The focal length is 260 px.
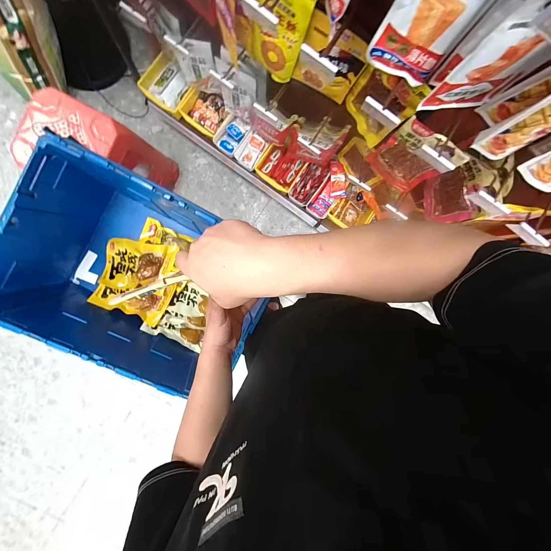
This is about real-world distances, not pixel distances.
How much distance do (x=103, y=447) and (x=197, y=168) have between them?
1515 mm

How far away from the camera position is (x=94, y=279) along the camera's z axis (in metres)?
0.866

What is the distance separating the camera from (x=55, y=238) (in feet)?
2.486

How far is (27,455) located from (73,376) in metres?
0.492

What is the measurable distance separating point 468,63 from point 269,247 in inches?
19.80

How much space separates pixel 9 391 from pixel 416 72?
6.635ft

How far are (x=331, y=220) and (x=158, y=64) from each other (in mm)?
995

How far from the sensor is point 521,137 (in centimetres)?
48.9

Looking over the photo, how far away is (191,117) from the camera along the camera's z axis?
1.136m

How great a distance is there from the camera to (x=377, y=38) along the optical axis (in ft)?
1.676

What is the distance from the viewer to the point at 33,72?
107.6 cm

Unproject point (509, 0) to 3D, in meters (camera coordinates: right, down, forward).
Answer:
(0.348, -0.407, 0.390)

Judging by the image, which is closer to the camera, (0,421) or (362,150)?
(362,150)

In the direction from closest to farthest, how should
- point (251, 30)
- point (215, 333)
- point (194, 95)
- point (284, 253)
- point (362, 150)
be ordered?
point (284, 253), point (215, 333), point (251, 30), point (362, 150), point (194, 95)

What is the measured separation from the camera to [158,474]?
347 mm

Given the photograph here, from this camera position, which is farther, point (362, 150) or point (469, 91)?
point (362, 150)

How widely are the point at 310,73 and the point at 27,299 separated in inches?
37.63

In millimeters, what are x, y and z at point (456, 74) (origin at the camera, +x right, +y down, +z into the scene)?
(324, -361, 472)

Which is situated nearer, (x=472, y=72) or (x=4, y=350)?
(x=472, y=72)

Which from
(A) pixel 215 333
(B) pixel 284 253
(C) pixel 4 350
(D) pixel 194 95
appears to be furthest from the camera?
(C) pixel 4 350

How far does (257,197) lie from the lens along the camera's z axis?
1.369 meters

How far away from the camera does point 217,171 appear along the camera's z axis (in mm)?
1357

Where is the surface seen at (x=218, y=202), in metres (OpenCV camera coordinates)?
(-0.297, -0.382, 1.376)
